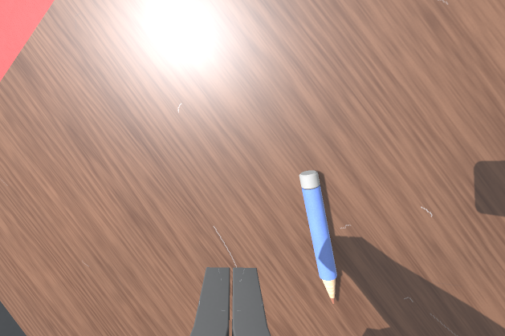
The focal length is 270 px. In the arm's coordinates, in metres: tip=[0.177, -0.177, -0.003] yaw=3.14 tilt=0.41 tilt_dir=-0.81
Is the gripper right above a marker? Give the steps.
Marker: pixel (319, 229)
Spot straight below the gripper: (269, 197)
Error right in the picture ≈ 0.034 m
Error up in the picture ≈ -0.014 m
Picture right, in the arm's axes = (cos(yaw), sin(yaw)) = (cos(3.14), sin(3.14)) = (-1.000, 0.002)
Picture up, in the arm's axes = (-sin(yaw), cos(yaw)) = (-0.002, -1.000)
Move = error right · picture right + error up · picture up = 0.034 · (-1.000, 0.002) + (-0.014) · (-0.002, -1.000) = (-0.034, 0.014) m
Goal = tip + move = (0.177, -0.177) + (-0.034, 0.014) = (0.143, -0.163) m
Length of the move = √((-0.034)² + 0.014²) = 0.037 m
Lined up (within 0.02 m)? 0.037 ≥ 0.02, so no
